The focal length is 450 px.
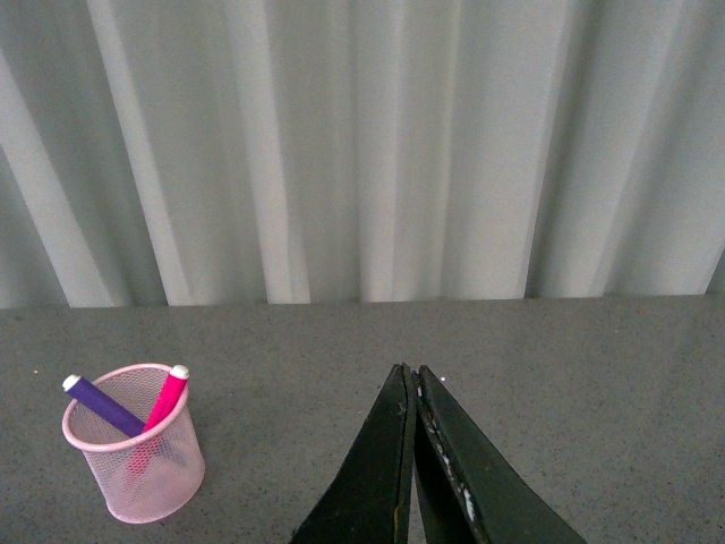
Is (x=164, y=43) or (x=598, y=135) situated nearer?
(x=164, y=43)

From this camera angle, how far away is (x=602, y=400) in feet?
1.588

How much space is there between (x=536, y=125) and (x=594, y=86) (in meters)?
0.088

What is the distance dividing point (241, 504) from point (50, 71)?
517 mm

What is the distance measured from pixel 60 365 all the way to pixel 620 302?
754mm

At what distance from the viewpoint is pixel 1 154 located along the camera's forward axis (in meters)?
0.560

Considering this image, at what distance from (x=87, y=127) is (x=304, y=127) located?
278 mm

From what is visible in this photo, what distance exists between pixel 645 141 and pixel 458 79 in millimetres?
240

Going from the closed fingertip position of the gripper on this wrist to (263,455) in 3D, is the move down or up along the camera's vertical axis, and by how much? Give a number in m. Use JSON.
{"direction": "down", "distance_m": 0.145}

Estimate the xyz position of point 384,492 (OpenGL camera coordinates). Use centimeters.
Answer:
(0.3, -3.0, -6.3)

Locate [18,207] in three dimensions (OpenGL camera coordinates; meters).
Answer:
(-0.466, 0.094, -0.605)

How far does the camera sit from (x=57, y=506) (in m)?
0.378

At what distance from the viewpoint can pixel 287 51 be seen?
48.2 cm

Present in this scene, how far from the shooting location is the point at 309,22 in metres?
0.491

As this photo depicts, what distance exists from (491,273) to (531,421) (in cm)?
24.7

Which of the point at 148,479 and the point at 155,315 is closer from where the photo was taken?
the point at 148,479

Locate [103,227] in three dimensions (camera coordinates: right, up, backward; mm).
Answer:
(-355, 69, -615)

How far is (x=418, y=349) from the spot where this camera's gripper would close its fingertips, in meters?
0.471

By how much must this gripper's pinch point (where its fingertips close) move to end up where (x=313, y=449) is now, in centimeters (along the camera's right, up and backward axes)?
(-5.5, -14.2, -33.1)

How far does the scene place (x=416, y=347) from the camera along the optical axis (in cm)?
56.7

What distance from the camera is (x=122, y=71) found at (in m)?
0.477

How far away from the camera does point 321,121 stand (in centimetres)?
55.9

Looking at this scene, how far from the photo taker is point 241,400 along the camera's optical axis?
48.7cm

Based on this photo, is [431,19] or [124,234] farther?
[124,234]

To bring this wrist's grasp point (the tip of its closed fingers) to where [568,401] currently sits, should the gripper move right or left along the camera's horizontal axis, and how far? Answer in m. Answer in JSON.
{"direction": "right", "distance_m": 0.213}

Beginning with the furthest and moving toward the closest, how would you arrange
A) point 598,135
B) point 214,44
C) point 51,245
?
point 51,245 > point 598,135 > point 214,44

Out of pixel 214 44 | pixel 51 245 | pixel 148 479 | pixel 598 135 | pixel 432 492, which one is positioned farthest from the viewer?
pixel 51 245
